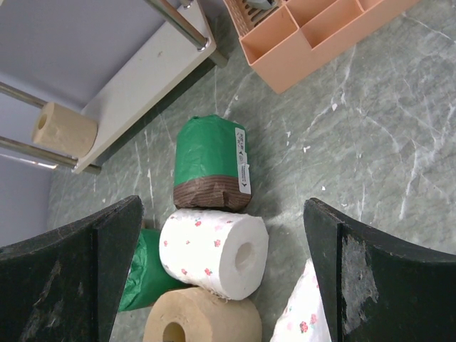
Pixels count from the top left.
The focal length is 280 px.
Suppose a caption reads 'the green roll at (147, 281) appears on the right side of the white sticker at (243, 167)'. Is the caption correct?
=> no
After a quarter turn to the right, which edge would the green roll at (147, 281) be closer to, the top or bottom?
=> top
